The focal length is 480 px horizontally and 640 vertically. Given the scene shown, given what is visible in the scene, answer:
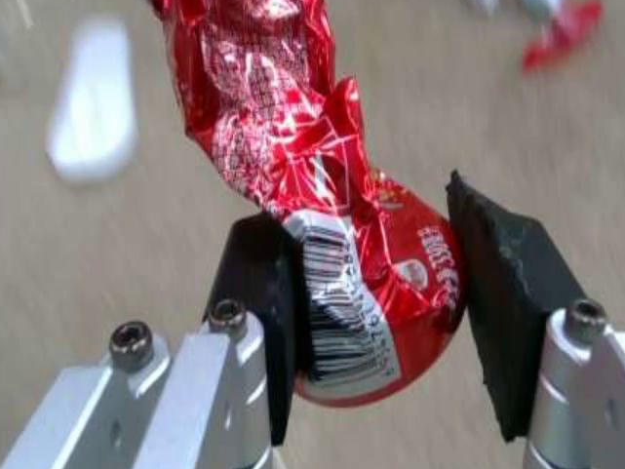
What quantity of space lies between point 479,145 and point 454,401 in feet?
0.984

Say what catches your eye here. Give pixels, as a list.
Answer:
- wrapper (297, 112)

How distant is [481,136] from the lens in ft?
2.180

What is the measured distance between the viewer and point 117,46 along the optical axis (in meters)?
0.738

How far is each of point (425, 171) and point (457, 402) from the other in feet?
0.811

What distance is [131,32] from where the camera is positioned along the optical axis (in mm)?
766

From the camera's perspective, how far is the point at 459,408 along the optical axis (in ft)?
1.542

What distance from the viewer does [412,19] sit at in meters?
0.806

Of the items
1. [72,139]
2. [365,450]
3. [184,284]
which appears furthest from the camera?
[72,139]

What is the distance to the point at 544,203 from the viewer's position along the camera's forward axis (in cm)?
60.5

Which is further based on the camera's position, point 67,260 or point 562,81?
point 562,81

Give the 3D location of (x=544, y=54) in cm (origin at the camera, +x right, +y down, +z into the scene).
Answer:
(38.6, -22.5, 76.3)

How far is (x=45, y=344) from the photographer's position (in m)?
0.501

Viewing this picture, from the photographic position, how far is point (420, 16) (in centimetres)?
81.0

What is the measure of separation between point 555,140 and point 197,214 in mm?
502

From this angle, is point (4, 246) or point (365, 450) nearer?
point (365, 450)

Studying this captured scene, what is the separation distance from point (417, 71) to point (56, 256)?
534 millimetres

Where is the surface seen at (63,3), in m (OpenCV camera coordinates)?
(-0.414, -0.290, 0.805)
